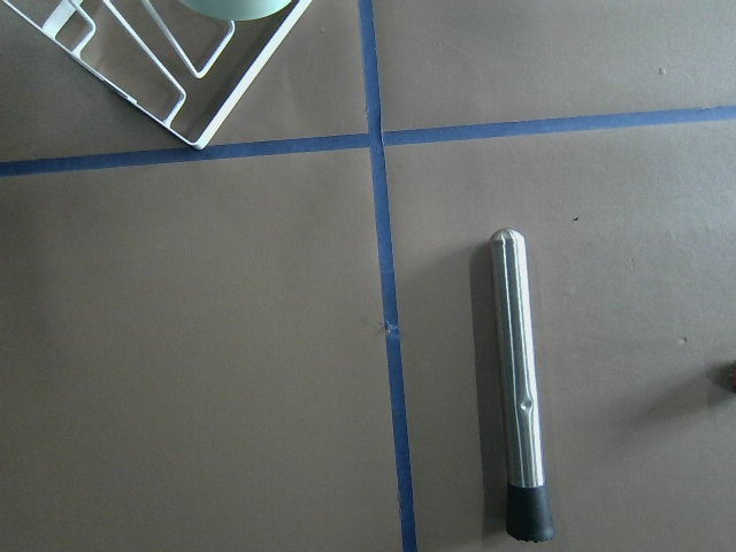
The distance from the camera to the point at column 369, row 528 is 14.8 in.
The distance from the camera to the point at column 527, row 459 is 14.1 in.
The point at column 715, row 472 sits 15.0 in from the camera.
The distance from the camera to the point at column 441, row 421 is 14.8 in.
As the crow flies, the point at column 388, row 354 to the point at column 199, row 396 is 5.3 in.
